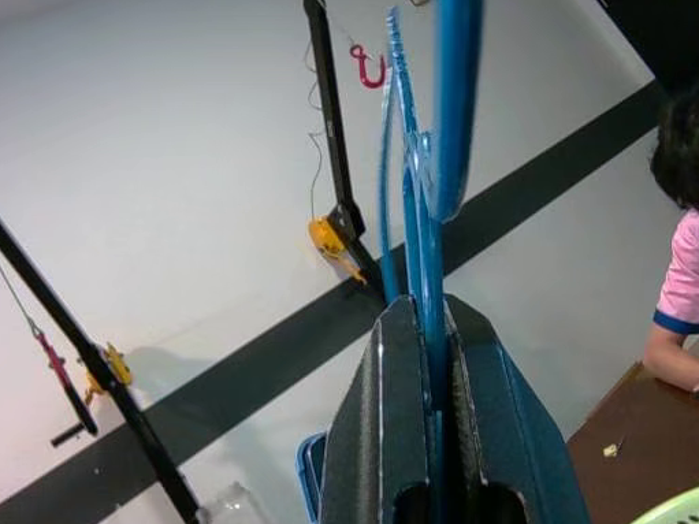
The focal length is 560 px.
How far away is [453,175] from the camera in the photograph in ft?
0.21

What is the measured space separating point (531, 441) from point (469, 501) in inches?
0.41

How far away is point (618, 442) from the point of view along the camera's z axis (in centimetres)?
87.4

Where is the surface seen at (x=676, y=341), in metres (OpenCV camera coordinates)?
(0.537, 0.131, 0.881)

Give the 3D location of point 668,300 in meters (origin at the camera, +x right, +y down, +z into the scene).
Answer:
(0.522, 0.063, 0.877)

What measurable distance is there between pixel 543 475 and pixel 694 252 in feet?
2.97

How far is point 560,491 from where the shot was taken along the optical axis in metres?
0.07

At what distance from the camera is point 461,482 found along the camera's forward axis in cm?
6.9

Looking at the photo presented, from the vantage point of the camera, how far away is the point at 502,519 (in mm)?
64

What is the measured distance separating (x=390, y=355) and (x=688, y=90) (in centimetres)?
74.5

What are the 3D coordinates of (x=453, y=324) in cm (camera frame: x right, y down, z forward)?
(1.7, 1.0, 9.0)

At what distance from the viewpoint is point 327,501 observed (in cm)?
6.7

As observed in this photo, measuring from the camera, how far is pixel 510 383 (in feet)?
0.25

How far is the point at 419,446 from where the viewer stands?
70mm

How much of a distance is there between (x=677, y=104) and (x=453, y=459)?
732 mm

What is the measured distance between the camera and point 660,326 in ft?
2.94

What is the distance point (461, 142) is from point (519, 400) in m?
0.04
